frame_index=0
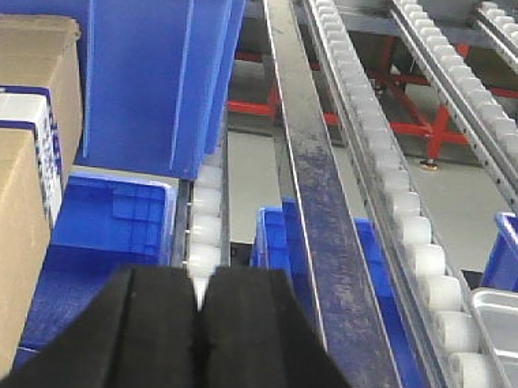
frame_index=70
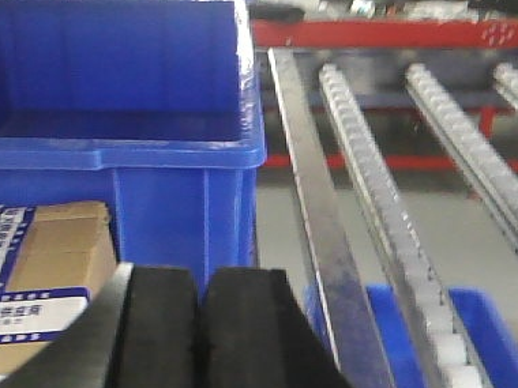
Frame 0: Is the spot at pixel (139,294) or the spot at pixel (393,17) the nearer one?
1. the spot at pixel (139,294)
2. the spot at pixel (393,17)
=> 1. the spot at pixel (139,294)
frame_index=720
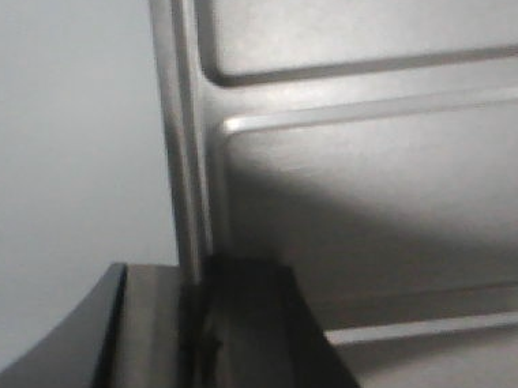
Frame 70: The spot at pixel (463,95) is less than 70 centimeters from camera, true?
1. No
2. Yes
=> 1. No
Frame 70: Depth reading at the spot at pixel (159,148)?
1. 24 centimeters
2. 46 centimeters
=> 2. 46 centimeters
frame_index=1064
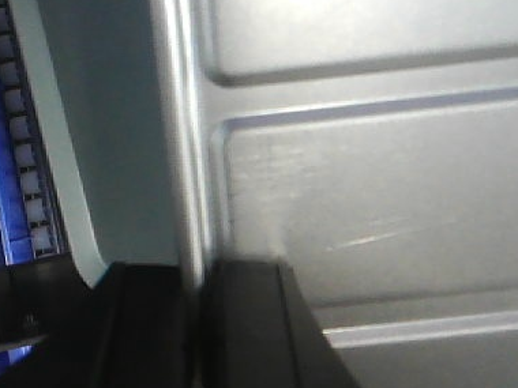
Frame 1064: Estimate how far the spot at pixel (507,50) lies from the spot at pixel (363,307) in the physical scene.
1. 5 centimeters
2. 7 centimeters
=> 1. 5 centimeters
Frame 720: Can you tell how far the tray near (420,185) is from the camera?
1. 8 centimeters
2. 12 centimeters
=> 2. 12 centimeters
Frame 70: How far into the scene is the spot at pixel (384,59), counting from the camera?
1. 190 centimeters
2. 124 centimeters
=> 2. 124 centimeters
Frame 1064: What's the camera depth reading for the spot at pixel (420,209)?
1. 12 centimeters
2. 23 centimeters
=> 1. 12 centimeters
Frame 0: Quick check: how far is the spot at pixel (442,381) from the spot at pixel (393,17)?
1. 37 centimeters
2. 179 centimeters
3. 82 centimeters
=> 3. 82 centimeters
